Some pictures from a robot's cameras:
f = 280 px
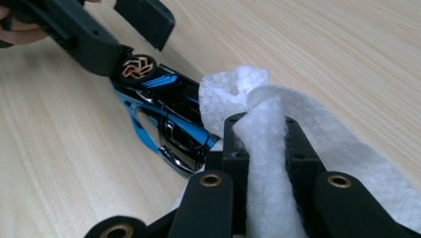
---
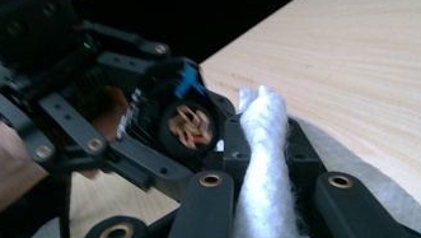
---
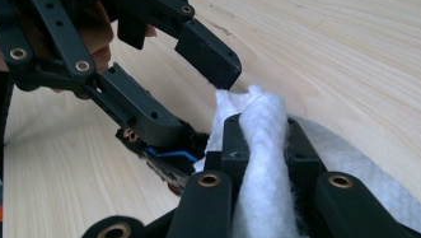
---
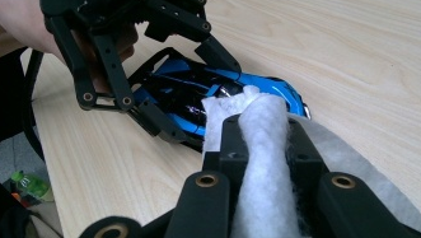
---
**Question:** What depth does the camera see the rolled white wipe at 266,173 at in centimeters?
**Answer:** 7.5cm.

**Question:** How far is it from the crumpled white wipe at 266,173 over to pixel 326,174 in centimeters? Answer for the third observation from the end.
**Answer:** 1.5cm.

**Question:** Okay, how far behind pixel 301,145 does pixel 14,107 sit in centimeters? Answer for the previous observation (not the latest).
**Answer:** 27.1cm.

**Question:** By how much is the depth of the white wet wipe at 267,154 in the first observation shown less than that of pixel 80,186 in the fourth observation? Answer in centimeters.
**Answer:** 14.3cm.

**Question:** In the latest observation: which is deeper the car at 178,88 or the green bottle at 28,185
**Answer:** The green bottle.

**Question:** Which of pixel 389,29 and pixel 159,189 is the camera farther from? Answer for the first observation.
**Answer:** Pixel 389,29.

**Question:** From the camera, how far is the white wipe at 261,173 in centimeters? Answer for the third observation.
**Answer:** 7.4cm.

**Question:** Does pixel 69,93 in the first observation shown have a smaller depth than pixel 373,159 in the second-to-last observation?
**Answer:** No.

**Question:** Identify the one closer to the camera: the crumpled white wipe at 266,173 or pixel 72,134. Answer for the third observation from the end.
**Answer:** The crumpled white wipe at 266,173.

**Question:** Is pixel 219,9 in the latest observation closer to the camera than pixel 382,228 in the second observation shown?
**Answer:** No.

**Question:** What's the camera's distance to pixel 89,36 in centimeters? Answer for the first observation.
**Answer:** 12.8cm.

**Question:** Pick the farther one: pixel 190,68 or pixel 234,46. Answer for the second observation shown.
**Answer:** Pixel 234,46.

